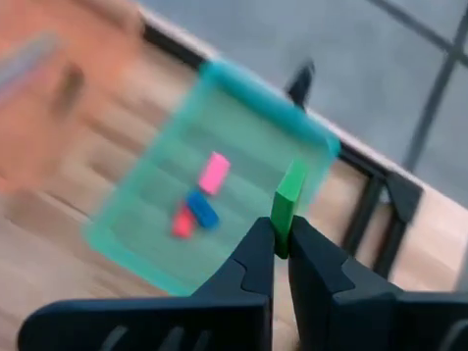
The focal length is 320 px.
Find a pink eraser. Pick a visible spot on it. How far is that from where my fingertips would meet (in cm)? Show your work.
Where the fingertips would meet: pixel (284, 231), depth ≈ 10.9 cm
Pink eraser: pixel (217, 170), depth ≈ 41.1 cm
Forward = object depth - fingertip depth = 41.1 - 10.9 = 30.2 cm
Right of the fingertips ≈ -5.7 cm
Down from the fingertips ≈ -2.8 cm
Straight-line distance = sqrt(forward^2 + right^2 + down^2) = sqrt(30.2^2 + (-5.7)^2 + (-2.8)^2) = 30.9 cm
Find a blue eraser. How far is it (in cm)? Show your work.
Location: (199, 206)
Opposite edges: (190, 192), (213, 226)
Size in pixels = sqrt((213 - 190)^2 + (226 - 192)^2) = 41 px
True size ≈ 5.1 cm
Distance from the camera = focal length * true size / size in pixels = 320 * 5.1 / 41 = 39.8 cm
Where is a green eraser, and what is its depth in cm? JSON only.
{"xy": [290, 185], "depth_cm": 9.9}
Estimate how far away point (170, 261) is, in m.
0.382
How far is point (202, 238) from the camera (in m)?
0.396
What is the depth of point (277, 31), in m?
1.504
